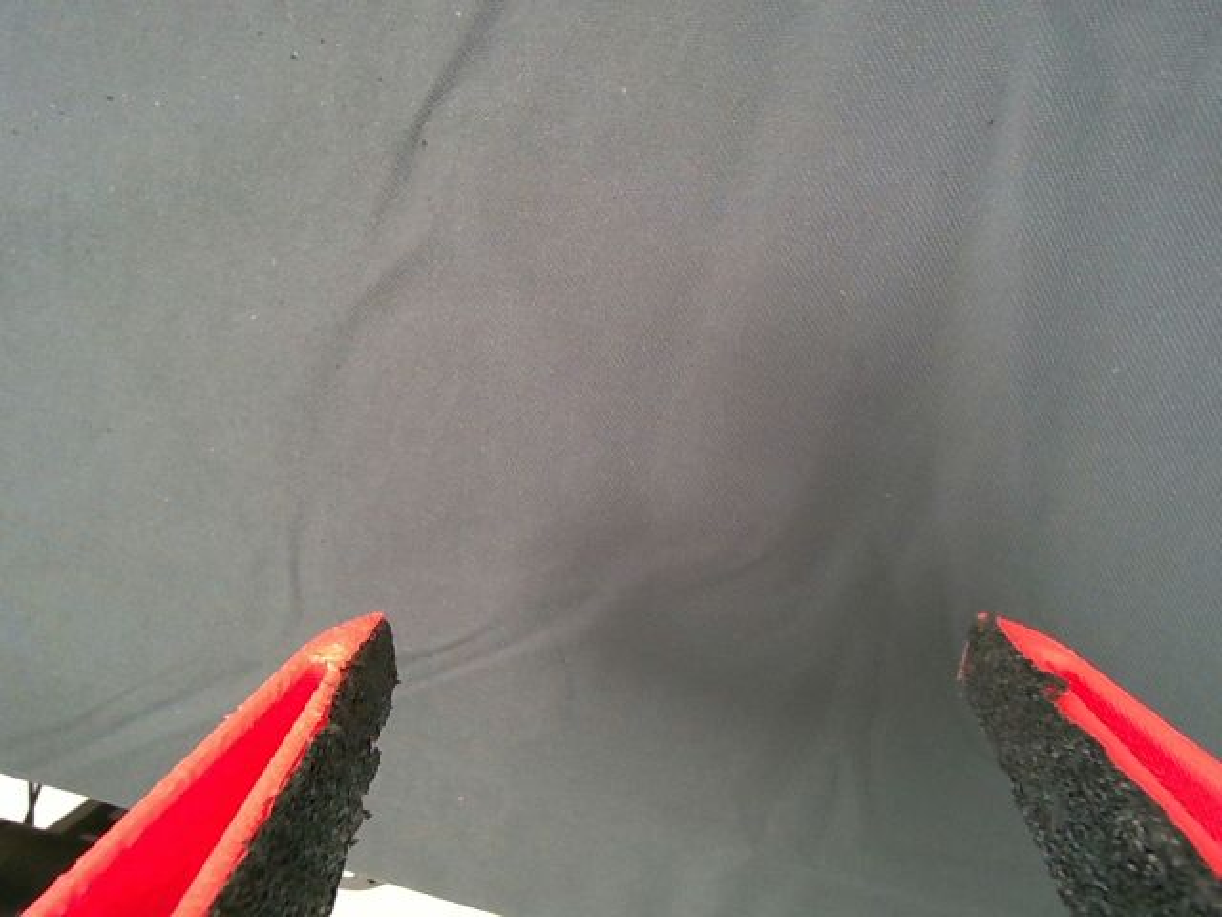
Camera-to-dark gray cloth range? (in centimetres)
17.8
